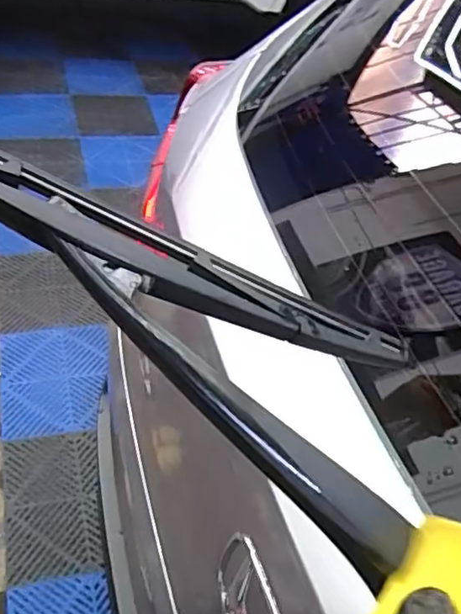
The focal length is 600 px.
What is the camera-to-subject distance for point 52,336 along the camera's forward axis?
1972mm

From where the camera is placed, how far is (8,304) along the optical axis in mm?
2061

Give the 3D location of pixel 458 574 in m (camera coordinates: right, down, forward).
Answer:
(0.080, 0.096, 0.225)

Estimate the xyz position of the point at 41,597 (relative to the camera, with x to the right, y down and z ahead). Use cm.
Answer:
(-45.8, 69.7, 138.3)

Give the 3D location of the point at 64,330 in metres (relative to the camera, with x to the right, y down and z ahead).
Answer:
(-0.577, 0.083, 1.987)

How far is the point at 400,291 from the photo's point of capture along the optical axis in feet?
4.81

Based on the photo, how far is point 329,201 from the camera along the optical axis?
1.31 metres

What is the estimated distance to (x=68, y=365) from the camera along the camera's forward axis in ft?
6.21

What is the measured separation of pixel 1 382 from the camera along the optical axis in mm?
1792

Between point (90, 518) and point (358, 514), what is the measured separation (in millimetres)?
1434

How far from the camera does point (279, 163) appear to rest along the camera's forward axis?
110.7 cm

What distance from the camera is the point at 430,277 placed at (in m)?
1.37

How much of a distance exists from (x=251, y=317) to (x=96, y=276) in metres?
0.07

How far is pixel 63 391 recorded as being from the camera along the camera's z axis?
1.83 meters
